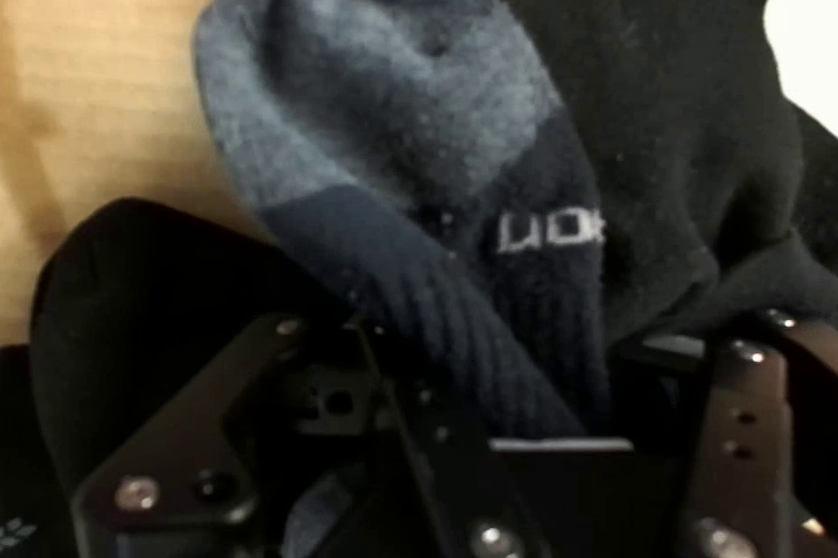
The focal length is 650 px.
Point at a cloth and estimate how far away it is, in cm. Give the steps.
Location: (393, 134)
Opposite edges: (301, 263), (572, 130)
Span in the image = sqrt((572 - 301)**2 + (263 - 130)**2) = 302 px
True span ~ 5.4 cm
Distance = focal length * true span / span in the image = 650 * 5.4 / 302 = 11.6 cm
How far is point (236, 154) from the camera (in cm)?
11.4
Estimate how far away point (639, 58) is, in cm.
12.8
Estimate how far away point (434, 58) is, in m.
0.12
